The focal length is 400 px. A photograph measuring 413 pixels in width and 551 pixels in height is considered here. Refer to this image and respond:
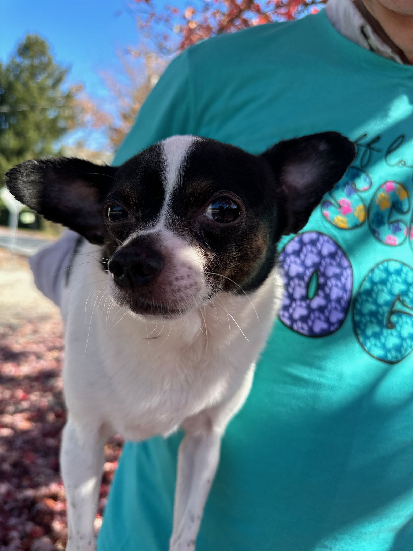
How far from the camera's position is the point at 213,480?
1.48 meters

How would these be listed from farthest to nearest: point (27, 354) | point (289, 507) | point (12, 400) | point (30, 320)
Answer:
1. point (30, 320)
2. point (27, 354)
3. point (12, 400)
4. point (289, 507)

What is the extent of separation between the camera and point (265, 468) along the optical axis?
1406 mm

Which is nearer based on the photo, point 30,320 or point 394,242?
point 394,242

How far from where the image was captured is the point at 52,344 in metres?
6.89

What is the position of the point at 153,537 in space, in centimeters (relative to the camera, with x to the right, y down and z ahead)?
(-20, 102, 155)

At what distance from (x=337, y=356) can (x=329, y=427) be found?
0.25 meters

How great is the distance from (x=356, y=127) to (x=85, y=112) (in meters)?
23.5

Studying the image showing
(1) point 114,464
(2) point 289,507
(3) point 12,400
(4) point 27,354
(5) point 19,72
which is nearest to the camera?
(2) point 289,507

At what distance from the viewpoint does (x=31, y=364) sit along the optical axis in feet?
18.7

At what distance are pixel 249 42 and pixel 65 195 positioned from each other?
0.95m

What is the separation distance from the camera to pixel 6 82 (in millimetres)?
28406

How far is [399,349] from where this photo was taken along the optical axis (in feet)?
4.52

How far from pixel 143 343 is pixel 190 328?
0.55 feet

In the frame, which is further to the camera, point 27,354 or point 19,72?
point 19,72

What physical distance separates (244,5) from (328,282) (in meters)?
4.11

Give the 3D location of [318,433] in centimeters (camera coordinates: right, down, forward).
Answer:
(39, 55, 138)

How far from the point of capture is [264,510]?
1.40m

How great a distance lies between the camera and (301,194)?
4.79 feet

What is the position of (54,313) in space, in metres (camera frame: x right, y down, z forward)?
(-3.56, 0.89, 9.30)

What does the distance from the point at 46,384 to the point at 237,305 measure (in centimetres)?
450

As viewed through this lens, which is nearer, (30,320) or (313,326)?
(313,326)

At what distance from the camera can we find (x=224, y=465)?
150 centimetres
